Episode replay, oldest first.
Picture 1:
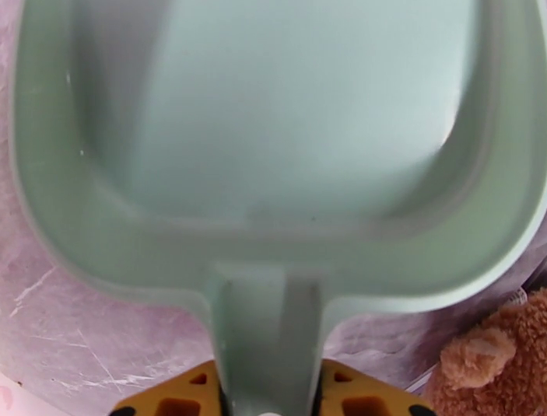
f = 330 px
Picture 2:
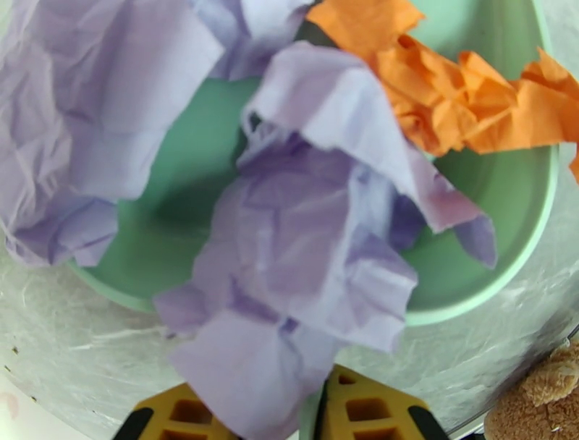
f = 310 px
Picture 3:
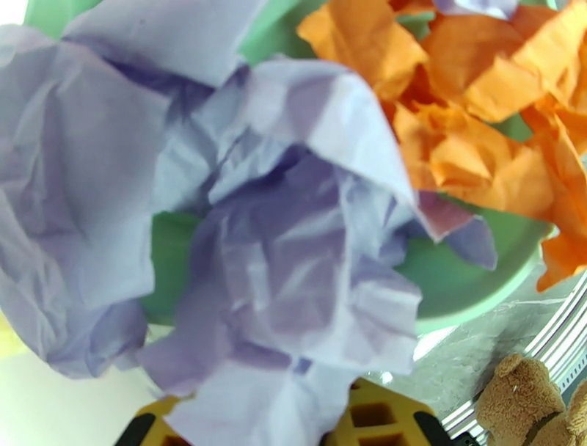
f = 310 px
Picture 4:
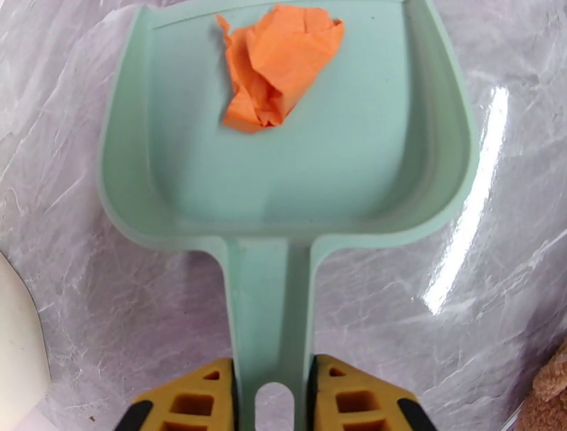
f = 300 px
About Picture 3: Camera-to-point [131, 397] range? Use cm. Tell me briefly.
It's about 43.3 cm away.
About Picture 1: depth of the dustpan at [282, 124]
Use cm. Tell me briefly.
The camera is 8.5 cm from the dustpan at [282, 124].
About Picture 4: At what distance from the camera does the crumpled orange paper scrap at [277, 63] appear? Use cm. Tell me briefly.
Roughly 9.4 cm.
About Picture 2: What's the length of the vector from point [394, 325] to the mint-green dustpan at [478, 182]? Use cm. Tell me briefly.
Around 5.3 cm.
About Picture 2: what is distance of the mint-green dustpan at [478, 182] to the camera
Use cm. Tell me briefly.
Close to 7.4 cm.
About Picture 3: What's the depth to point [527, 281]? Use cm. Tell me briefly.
Around 30.6 cm.
